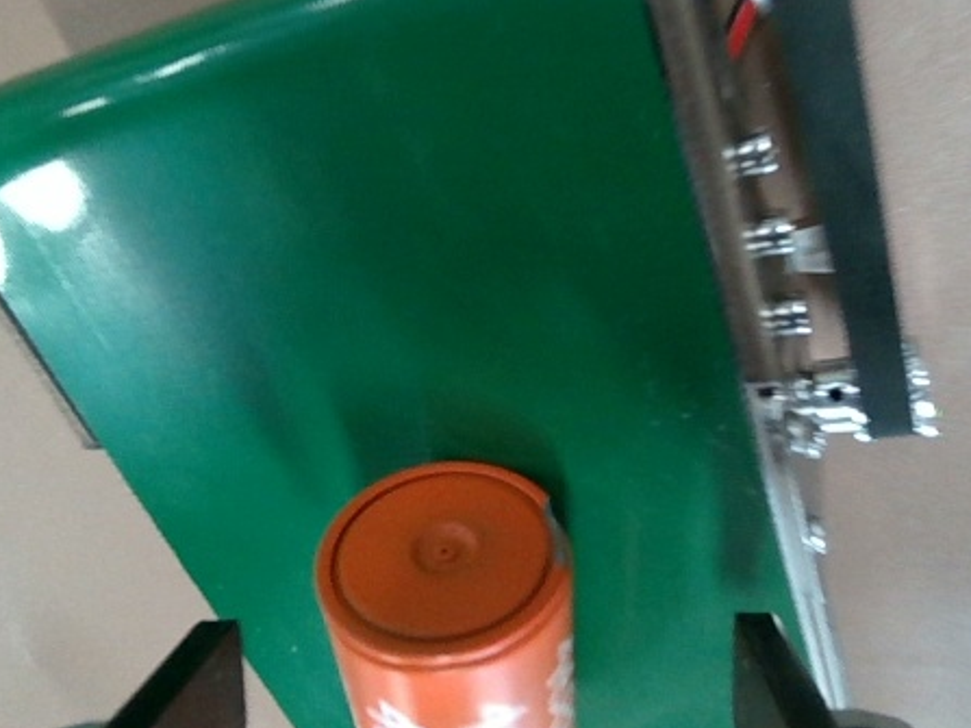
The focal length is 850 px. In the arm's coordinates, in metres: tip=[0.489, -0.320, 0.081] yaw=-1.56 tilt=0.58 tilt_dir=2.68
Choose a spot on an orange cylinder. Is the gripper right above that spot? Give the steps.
Orange cylinder: at (444, 568)
Going straight down, the gripper lands at: (492, 636)
Gap right in the image ≈ -0.005 m
Gap up in the image ≈ 0.028 m
Image right, in the arm's axes = (cos(yaw), sin(yaw)) = (cos(-1.56), sin(-1.56)) = (0.011, -1.000)
Image up, in the arm's axes = (-sin(yaw), cos(yaw)) = (1.000, 0.011)
Move = gap right × image right + gap up × image up = -0.005 × (0.011, -1.000) + 0.028 × (1.000, 0.011) = (0.028, 0.005) m
New position = tip + move = (0.489, -0.320) + (0.028, 0.005) = (0.517, -0.315) m
Distance to move = √(0.028² + 0.005²) = 0.028 m
Lined up (within 0.02 m)? 0.028 ≥ 0.02, so no
